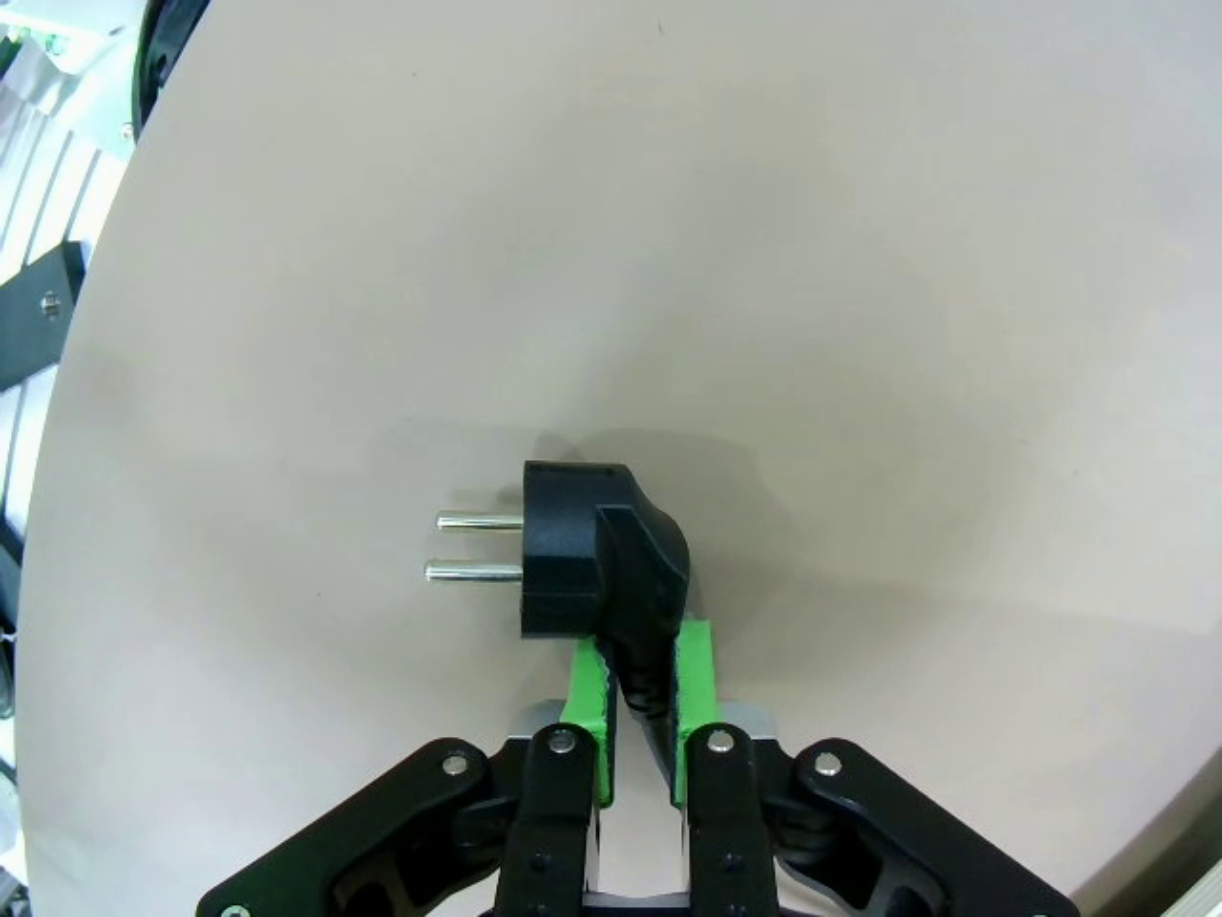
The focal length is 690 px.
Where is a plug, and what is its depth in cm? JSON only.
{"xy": [604, 572], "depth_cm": 12.1}
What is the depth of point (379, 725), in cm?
17.8
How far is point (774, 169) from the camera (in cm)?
13.1
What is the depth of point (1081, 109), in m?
0.119
